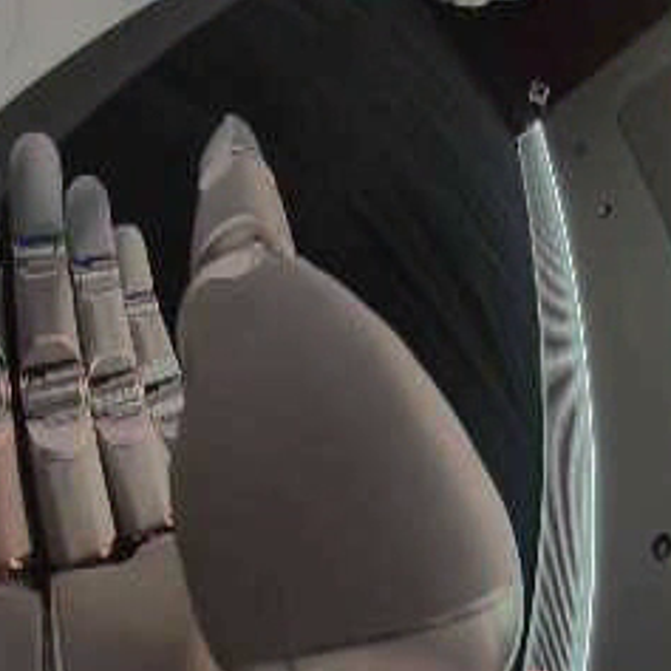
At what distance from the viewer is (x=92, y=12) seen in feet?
0.57

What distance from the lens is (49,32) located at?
148mm

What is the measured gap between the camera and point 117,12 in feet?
0.66

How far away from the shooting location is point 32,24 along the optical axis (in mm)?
130
